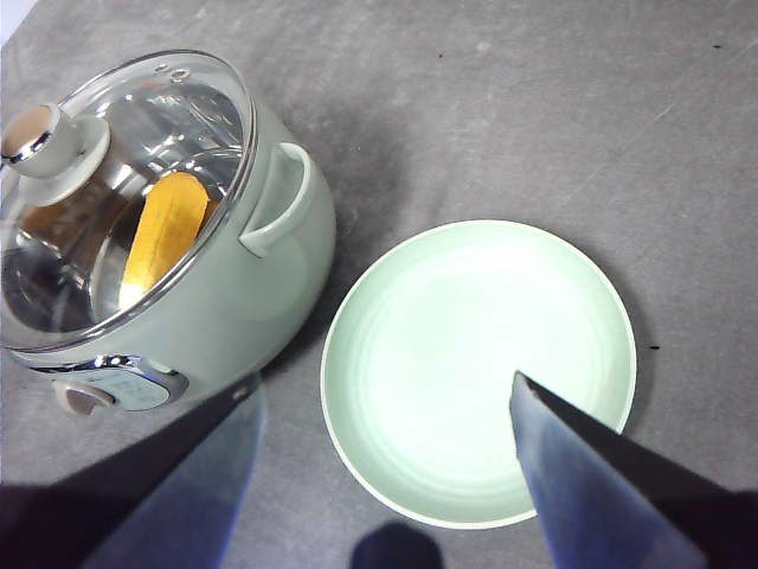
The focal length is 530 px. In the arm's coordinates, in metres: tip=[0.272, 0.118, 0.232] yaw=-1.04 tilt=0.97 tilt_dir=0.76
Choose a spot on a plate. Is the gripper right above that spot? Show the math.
Plate: pixel (474, 369)
Where the gripper would land: (496, 515)
Gap right in the picture ≈ -0.007 m
Gap up in the picture ≈ 0.090 m
Picture right, in the arm's axes = (cos(yaw), sin(yaw)) = (cos(-1.04), sin(-1.04)) = (0.506, -0.862)
Picture up, in the arm's axes = (-sin(yaw), cos(yaw)) = (0.862, 0.506)
Move = gap right * picture right + gap up * picture up = -0.007 * (0.506, -0.862) + 0.090 * (0.862, 0.506) = (0.074, 0.052) m
Goal = tip + move = (0.272, 0.118) + (0.074, 0.052) = (0.346, 0.170) m
Length of the move = sqrt(0.074^2 + 0.052^2) = 0.090 m
Lined up (within 0.02 m)? 0.090 >= 0.02, so no
